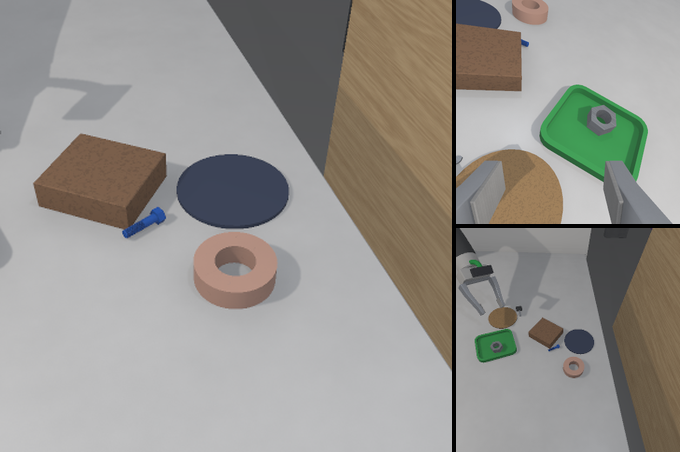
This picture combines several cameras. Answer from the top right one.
The coaster @ (523, 188) from the nut @ (605, 116), distance (centimeters)?

Taking depth into account, the coaster @ (523, 188) and the nut @ (605, 116) are 12.6 centimeters apart.

Which is nearer to us in this shot, the coaster @ (523, 188) or the tray @ (588, 141)?

Comparing the coaster @ (523, 188) with the tray @ (588, 141), the nearer to the camera is the coaster.

Report the depth value at pixel (566, 132). (in centimeters)

The distance from the camera to pixel (566, 132) comes out to 19.9 centimeters.

